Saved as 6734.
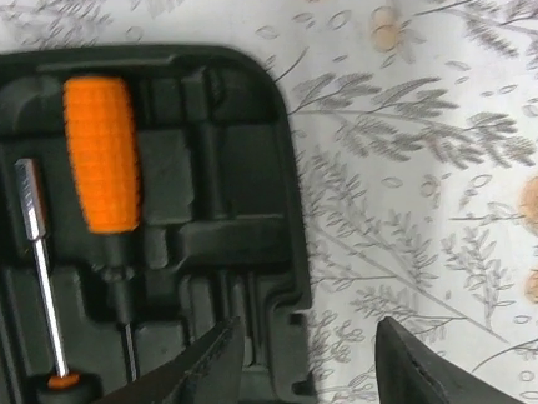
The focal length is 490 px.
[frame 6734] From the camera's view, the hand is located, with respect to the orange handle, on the right.
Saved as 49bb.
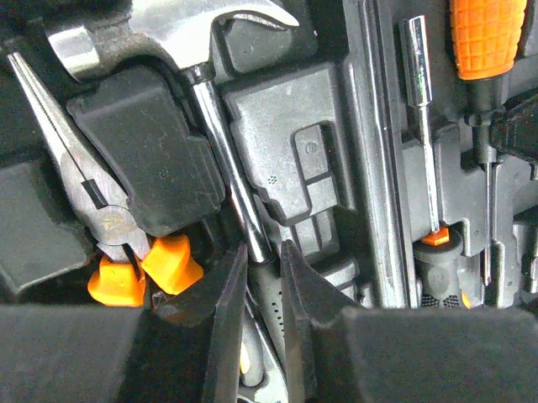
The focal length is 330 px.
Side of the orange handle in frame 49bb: right.
